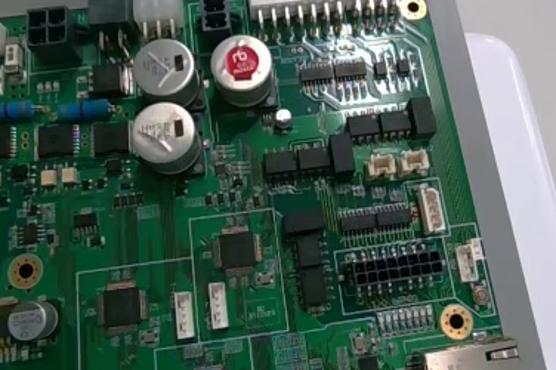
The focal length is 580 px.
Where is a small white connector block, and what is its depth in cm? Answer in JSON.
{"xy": [154, 6], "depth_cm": 18.0}
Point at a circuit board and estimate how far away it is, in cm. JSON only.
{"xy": [336, 253], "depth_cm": 16.8}
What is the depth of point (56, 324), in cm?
15.8
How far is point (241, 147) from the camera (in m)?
0.176
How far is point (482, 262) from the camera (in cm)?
16.6
